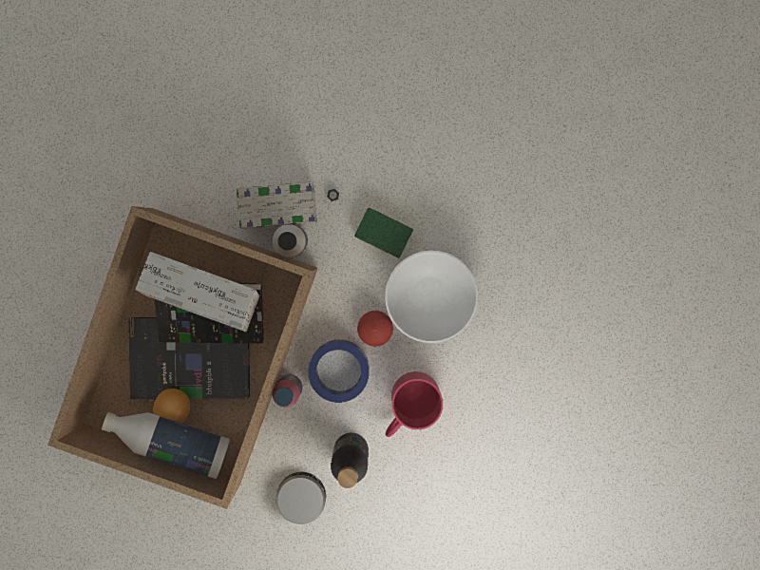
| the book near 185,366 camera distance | 196 centimetres |
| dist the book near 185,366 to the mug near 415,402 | 40 centimetres |
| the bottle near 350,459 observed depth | 182 centimetres |
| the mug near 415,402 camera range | 198 centimetres |
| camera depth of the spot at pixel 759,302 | 198 centimetres |
